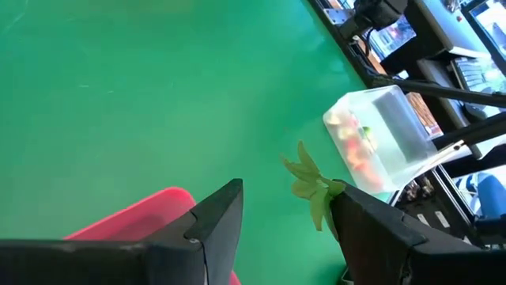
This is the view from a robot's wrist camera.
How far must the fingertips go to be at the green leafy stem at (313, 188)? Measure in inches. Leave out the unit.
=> 0.6
